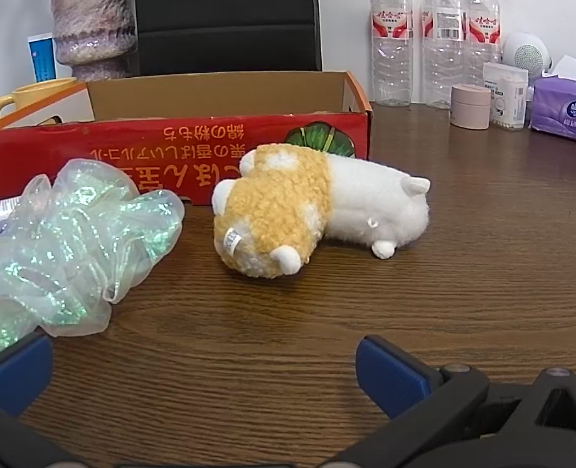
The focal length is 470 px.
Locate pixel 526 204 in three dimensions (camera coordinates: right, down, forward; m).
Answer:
(0.203, -0.024, 0.356)

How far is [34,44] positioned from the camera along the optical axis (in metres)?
0.638

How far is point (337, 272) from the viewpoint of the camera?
0.877 ft

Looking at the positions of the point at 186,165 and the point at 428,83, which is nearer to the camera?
the point at 186,165

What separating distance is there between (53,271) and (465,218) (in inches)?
11.01

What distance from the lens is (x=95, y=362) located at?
0.640 ft

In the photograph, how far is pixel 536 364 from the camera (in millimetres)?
192

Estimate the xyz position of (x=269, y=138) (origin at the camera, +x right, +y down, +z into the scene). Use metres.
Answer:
(-0.012, -0.066, 0.321)

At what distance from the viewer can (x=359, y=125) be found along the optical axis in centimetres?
31.6

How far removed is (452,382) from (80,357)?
0.174 meters

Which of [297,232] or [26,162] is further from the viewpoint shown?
[26,162]

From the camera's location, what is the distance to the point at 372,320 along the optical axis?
228 millimetres

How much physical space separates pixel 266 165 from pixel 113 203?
0.300 feet

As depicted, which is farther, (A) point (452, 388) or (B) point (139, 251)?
(B) point (139, 251)

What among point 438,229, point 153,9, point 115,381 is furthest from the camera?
point 153,9

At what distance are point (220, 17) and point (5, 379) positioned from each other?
1.918ft

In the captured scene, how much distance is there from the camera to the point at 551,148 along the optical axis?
507 millimetres

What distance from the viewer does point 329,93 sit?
1.709 feet

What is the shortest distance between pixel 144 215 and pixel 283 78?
34.0 centimetres

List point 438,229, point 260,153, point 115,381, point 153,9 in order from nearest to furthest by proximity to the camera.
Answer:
1. point 115,381
2. point 260,153
3. point 438,229
4. point 153,9

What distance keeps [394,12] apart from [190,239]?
0.506 meters

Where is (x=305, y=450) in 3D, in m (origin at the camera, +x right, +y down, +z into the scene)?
(0.009, 0.078, 0.157)

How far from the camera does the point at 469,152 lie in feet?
1.584
